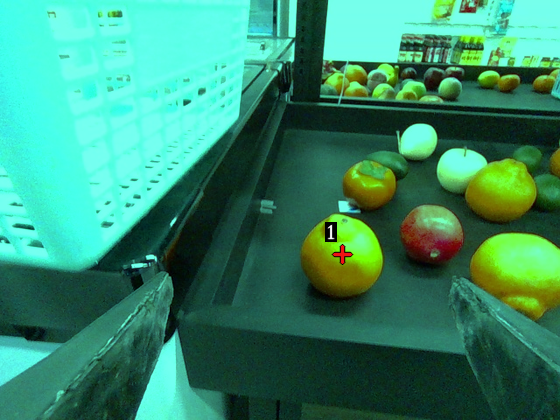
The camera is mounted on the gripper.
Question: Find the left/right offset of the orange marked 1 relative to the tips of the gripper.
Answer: Right: 61 mm.

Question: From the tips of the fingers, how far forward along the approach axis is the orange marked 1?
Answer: 238 mm.

